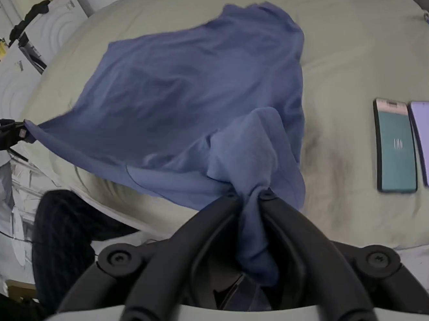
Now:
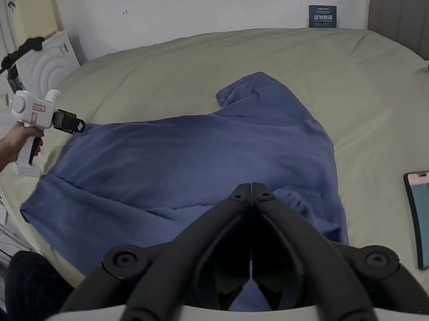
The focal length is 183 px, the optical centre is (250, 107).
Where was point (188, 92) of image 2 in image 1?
[191, 24]
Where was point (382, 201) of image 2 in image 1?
[347, 117]
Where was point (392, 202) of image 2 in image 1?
[358, 120]
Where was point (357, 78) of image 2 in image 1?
[347, 14]
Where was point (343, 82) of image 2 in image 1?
[332, 16]
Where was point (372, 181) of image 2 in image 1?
[340, 98]
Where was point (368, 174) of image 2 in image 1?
[338, 92]
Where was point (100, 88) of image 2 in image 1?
[111, 31]
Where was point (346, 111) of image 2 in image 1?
[328, 40]
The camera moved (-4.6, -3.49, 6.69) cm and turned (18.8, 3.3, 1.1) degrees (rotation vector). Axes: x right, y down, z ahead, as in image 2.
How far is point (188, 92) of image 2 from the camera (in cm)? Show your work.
Match in image 1: (191, 24)
Lens distortion: too large to triangulate
Depth ≈ 46.7 cm
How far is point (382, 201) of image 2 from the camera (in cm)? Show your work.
Match in image 1: (347, 117)
Lens distortion: too large to triangulate
Depth ≈ 20.0 cm
